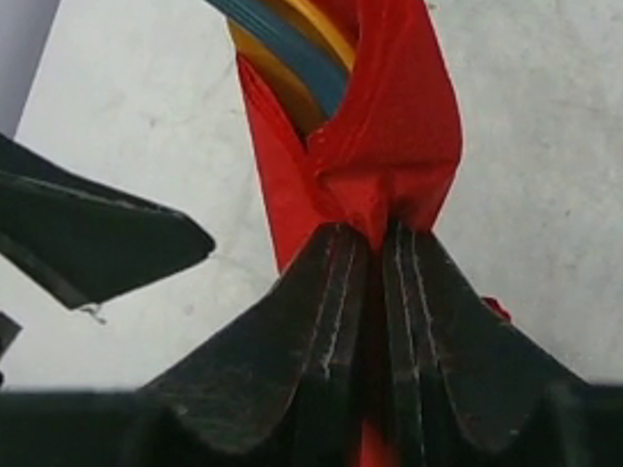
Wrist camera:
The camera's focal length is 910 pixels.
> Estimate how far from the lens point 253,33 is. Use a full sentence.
Point 253,33 has a depth from the camera of 14.3 centimeters.
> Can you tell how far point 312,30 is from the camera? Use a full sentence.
Point 312,30 sits 14.0 centimeters from the camera.
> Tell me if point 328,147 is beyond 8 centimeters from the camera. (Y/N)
Y
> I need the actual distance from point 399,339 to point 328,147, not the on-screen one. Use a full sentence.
In the real scene, point 399,339 and point 328,147 are separated by 4.5 centimeters, point to point.
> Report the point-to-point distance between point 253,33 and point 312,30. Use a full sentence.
distance from point 253,33 to point 312,30 is roughly 1.0 centimeters
